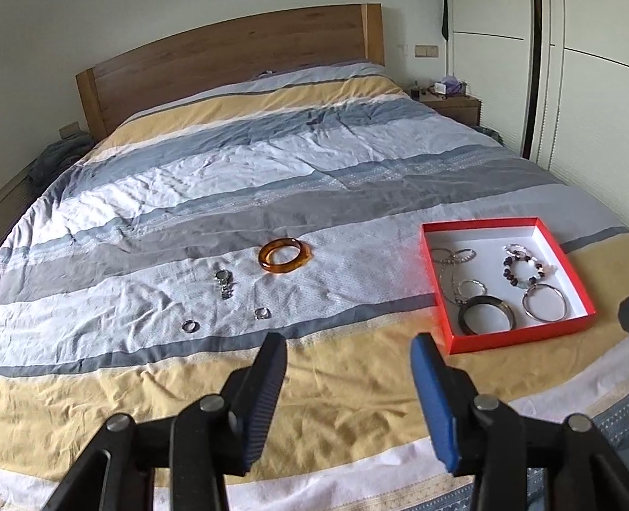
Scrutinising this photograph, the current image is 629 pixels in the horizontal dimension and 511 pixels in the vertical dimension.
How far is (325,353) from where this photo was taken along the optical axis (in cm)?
37.0

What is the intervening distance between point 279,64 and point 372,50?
0.557 m

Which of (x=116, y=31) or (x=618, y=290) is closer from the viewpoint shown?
(x=618, y=290)

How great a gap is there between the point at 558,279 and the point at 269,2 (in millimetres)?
1919

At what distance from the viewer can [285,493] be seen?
244mm

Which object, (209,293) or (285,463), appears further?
(209,293)

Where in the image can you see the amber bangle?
(285, 255)

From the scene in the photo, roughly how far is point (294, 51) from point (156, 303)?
5.482 ft

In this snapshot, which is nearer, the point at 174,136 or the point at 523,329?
the point at 523,329

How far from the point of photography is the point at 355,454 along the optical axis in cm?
27.2

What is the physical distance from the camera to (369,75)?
1453 mm

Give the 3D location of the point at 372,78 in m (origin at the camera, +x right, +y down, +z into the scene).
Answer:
(0.265, -0.870, 1.432)

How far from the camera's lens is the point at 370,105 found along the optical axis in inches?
49.23

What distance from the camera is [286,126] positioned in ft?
3.629

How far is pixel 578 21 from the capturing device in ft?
2.437

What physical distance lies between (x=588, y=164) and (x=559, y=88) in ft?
1.225

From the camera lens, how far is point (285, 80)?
147.4cm

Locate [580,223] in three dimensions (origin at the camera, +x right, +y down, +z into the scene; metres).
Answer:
(0.496, -0.061, 0.469)

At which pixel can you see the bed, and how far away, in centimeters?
(333, 386), 33.3 centimeters
